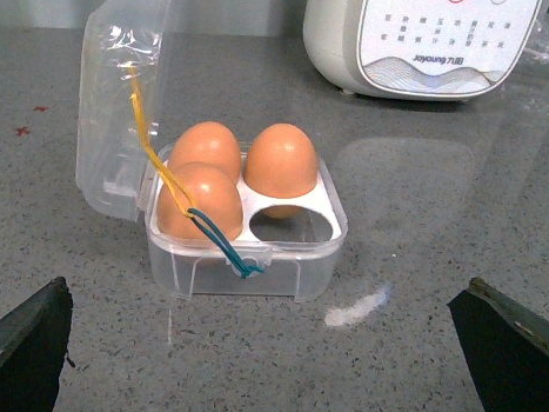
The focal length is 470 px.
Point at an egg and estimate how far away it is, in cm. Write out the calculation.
Location: (209, 143)
Edge pixels: (177, 142), (240, 154)
Size in the image = √((240 - 177)² + (154 - 142)²) = 64 px
Actual size ≈ 3.6 cm
Distance from the camera = focal length · actual size / size in the image = 470 · 3.6 / 64 = 26.4 cm
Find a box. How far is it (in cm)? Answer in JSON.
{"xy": [298, 248], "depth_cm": 21.8}
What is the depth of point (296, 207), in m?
0.259
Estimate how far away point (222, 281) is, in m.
0.232
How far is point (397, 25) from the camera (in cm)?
40.9
